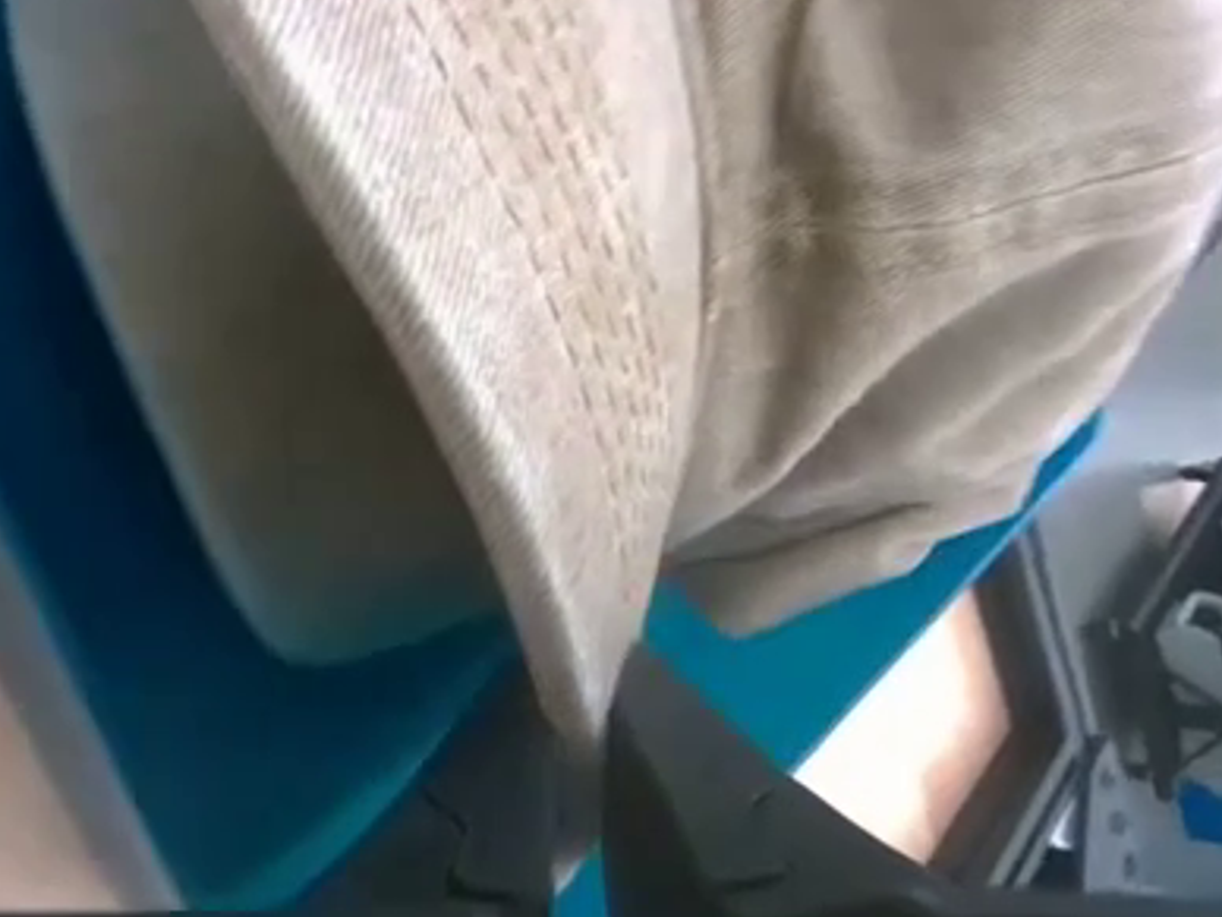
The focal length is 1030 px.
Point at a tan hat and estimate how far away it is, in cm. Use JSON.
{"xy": [763, 206], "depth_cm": 12.1}
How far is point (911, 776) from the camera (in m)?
0.319
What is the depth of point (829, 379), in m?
0.129
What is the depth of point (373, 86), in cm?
8.0
